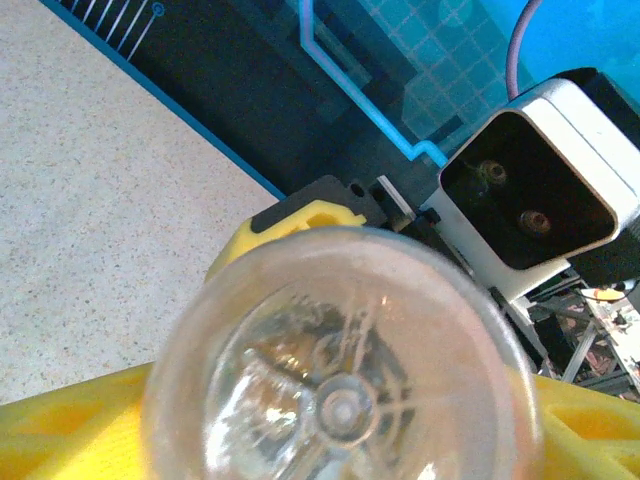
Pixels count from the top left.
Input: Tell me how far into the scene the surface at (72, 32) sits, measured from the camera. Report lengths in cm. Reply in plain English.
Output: The surface at (72, 32) sits 52.6 cm from the camera.
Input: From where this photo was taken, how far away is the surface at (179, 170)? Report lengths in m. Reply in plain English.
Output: From the viewpoint of this photo, the surface at (179, 170) is 0.533 m away.
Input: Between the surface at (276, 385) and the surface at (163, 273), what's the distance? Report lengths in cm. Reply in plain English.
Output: A string stretched from the surface at (276, 385) to the surface at (163, 273) would measure 40.2 cm.
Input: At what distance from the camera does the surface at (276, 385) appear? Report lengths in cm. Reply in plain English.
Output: In camera coordinates, the surface at (276, 385) has a depth of 6.1 cm.
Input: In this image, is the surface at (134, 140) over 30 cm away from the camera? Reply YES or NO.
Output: YES.
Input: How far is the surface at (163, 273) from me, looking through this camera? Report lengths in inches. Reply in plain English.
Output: Along the camera's viewing axis, the surface at (163, 273) is 16.8 in out.
